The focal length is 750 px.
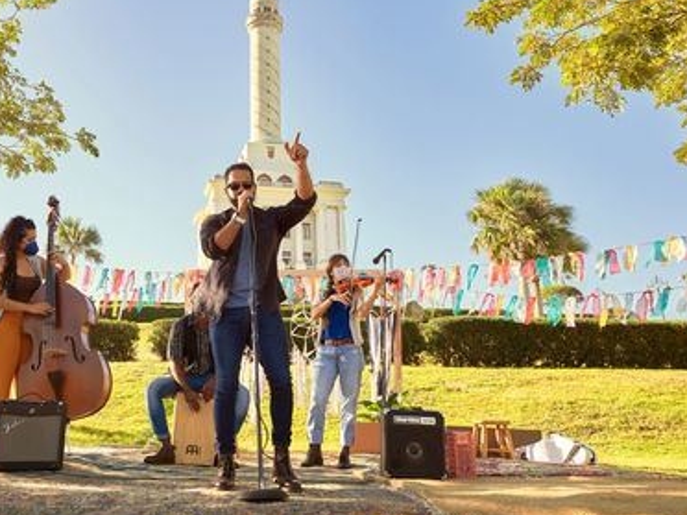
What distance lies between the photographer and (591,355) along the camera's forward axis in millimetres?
20233

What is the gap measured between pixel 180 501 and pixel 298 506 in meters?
0.66

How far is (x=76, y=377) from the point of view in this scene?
5.97 metres

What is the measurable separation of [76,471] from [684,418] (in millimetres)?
11211

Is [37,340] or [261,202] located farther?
[261,202]

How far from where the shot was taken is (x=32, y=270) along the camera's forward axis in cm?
617

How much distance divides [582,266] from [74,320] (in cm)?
1048

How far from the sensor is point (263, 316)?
4.57 metres

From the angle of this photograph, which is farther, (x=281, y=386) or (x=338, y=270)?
(x=338, y=270)

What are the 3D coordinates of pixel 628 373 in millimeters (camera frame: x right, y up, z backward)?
(6463, -2629, -17696)

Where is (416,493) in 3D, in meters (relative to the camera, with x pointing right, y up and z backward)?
(0.44, -1.44, -4.67)

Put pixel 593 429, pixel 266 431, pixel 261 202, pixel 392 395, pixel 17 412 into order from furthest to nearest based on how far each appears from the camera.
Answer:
pixel 261 202, pixel 593 429, pixel 266 431, pixel 392 395, pixel 17 412

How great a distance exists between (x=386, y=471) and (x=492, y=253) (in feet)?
107

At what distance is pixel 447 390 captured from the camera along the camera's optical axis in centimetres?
1552

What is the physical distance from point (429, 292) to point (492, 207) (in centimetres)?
2270

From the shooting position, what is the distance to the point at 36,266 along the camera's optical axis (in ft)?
20.4

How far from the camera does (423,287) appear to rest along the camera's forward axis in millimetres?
16228

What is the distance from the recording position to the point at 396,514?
3997mm

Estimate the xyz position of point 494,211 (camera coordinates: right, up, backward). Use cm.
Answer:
(747, 234, -3788)

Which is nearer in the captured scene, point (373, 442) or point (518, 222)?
point (373, 442)

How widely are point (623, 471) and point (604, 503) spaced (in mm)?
3411

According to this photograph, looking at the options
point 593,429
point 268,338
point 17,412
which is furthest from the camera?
point 593,429

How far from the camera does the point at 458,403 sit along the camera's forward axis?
14.6 meters
